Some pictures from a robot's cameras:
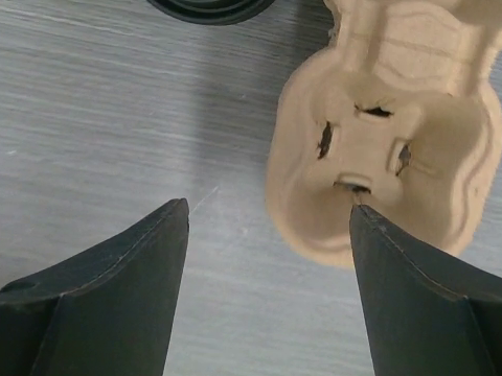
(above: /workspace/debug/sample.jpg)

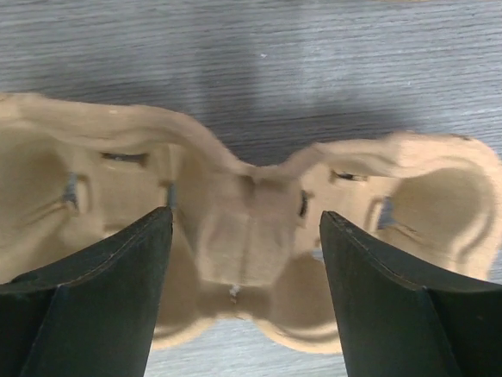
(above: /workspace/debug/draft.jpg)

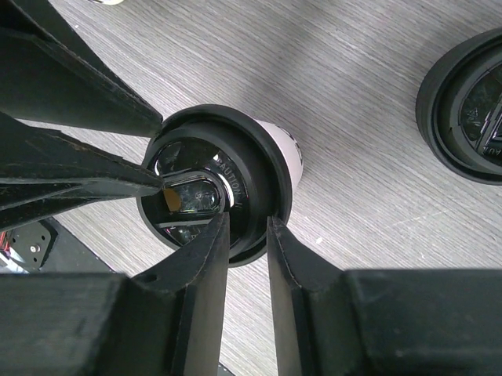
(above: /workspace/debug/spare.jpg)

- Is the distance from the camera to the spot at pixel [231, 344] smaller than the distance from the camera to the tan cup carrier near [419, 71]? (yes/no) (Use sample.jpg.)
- No.
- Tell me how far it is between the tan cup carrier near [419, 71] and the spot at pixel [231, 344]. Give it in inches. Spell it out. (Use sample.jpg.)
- Eight inches.
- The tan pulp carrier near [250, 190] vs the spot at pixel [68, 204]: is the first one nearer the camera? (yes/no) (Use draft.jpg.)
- Yes.
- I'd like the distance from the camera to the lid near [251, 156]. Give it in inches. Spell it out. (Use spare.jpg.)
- Six inches.
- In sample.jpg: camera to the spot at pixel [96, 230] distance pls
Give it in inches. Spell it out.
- Ten inches.
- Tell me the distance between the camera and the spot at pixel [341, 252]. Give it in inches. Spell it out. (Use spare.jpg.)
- Ten inches.
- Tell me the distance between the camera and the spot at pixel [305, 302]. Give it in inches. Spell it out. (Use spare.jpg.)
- Two inches.
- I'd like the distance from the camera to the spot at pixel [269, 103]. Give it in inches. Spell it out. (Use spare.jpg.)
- Ten inches.
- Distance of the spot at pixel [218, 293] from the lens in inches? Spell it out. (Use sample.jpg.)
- Eleven inches.
